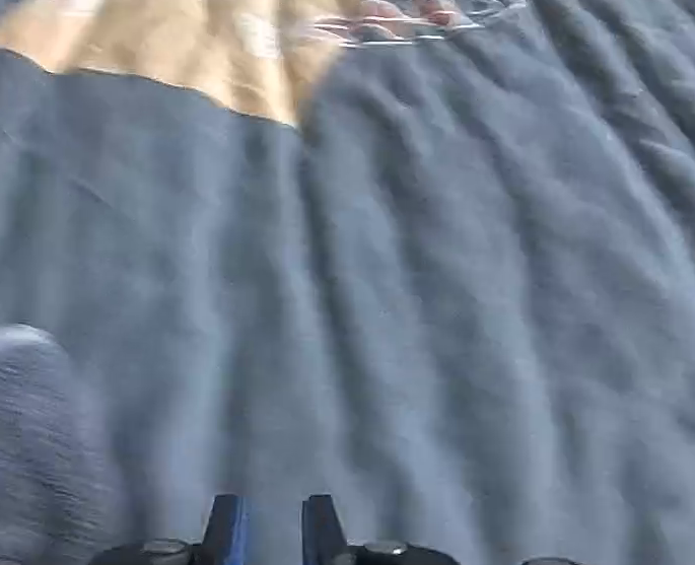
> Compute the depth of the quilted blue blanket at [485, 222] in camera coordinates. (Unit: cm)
It's roughly 24 cm from the lens.
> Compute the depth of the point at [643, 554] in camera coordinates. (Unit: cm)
It's roughly 17 cm from the lens.
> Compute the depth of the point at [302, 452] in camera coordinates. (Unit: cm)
It's roughly 19 cm from the lens.
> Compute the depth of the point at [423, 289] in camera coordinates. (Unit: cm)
It's roughly 23 cm from the lens.
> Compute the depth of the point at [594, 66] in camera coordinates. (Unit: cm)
It's roughly 31 cm from the lens.
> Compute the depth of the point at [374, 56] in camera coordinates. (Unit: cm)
It's roughly 32 cm from the lens.
